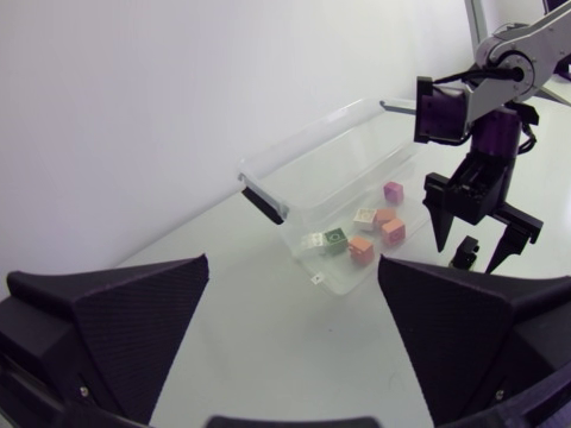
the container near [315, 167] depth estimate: 0.427 metres
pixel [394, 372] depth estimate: 0.247 metres
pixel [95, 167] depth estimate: 0.498 metres
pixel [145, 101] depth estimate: 0.501 metres
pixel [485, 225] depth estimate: 0.345 metres
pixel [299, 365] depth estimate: 0.295 metres
